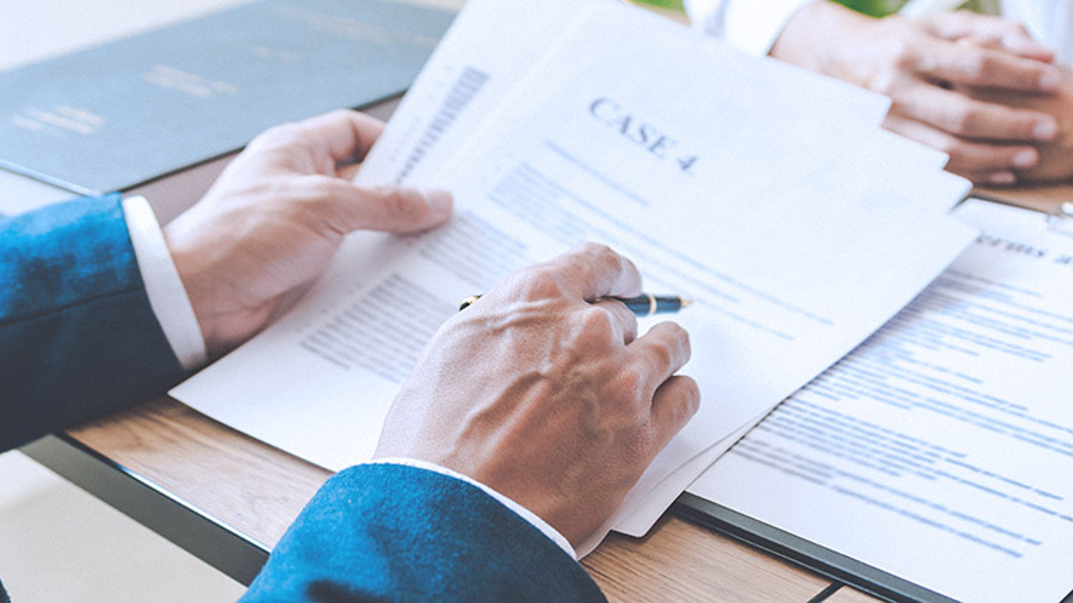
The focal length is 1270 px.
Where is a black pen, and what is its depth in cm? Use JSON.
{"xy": [633, 305], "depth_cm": 61.0}
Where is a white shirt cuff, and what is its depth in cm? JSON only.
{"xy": [493, 495], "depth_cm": 49.6}
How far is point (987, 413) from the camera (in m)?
0.557
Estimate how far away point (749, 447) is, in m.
0.558
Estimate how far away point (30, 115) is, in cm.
83.0
